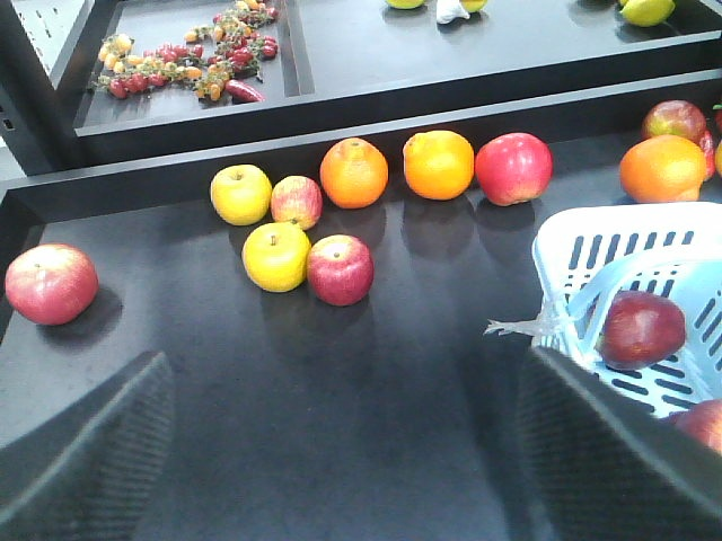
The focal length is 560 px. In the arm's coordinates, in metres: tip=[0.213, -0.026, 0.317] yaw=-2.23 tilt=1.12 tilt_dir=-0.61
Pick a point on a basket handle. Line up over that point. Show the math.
Basket handle: pixel (617, 271)
Where the gripper would land: below the picture
Error right in the picture: about 0.173 m
Error up in the picture: about 0.187 m
Picture right, in the arm's axes = (cos(yaw), sin(yaw)) = (cos(-2.23), sin(-2.23)) = (-0.612, -0.790)
Picture up, in the arm's axes = (-sin(yaw), cos(yaw)) = (0.790, -0.612)
Move = error right * picture right + error up * picture up = 0.173 * (-0.612, -0.790) + 0.187 * (0.790, -0.612) = (0.042, -0.251) m
New position = tip + move = (0.213, -0.026) + (0.042, -0.251) = (0.255, -0.277) m
Distance to move = sqrt(0.042^2 + (-0.251)^2) = 0.254 m
Lined up to begin with (within 0.02 m)? 0.254 >= 0.02, so no
